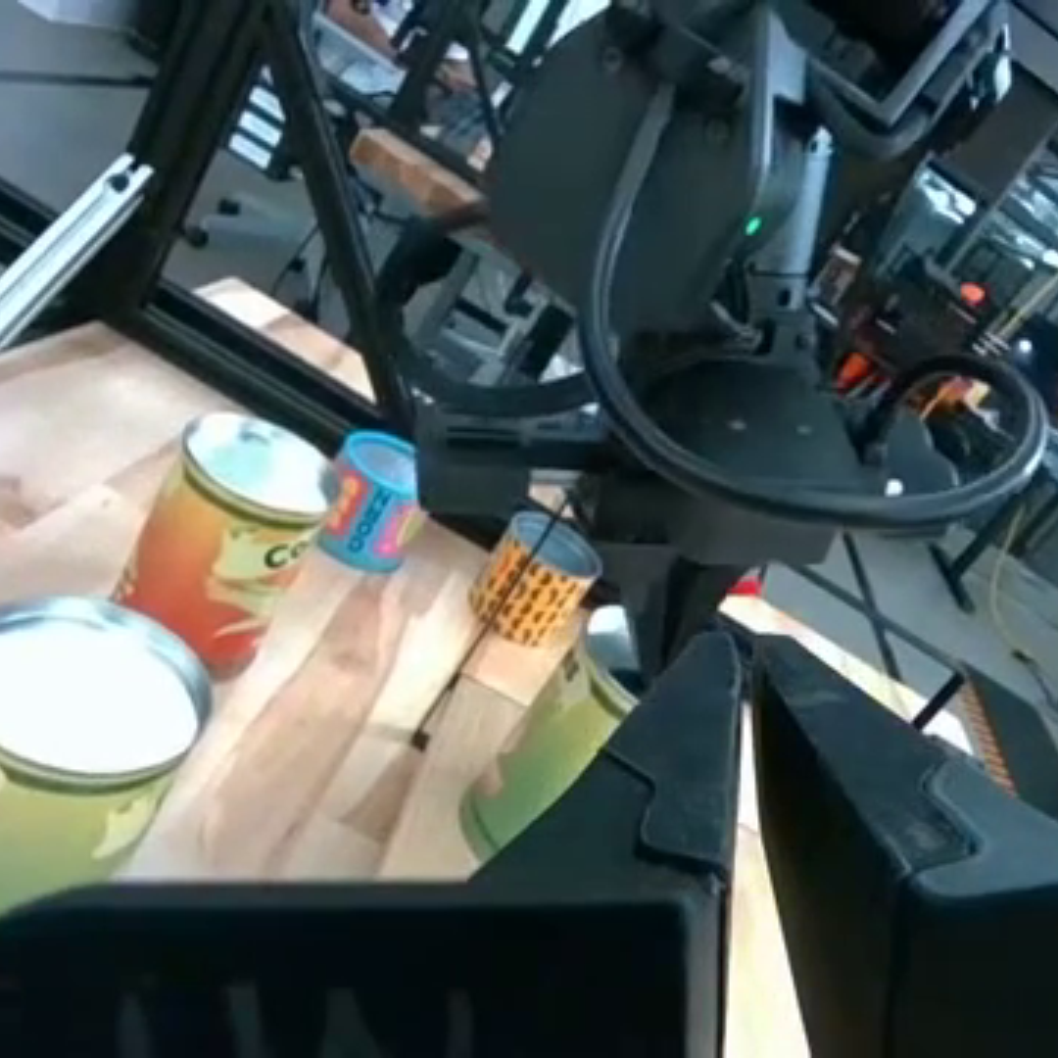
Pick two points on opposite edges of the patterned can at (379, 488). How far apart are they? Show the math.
Actual size ≈ 8.1 cm
Edge pixels: (363, 569), (390, 437)
Apparent size = √((390 − 363)² + (569 − 437)²) = 135 px
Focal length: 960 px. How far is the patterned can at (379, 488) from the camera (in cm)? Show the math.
Depth = focal length × actual size / apparent size = 960 × 8.1 / 135 = 57.6 cm
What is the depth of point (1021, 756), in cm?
334.9
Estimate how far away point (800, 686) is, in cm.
9.0
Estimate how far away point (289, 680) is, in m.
0.45
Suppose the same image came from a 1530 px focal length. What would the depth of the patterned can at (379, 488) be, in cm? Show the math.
Depth = focal length × actual size / apparent size = 1530 × 8.1 / 135 = 91.8 cm
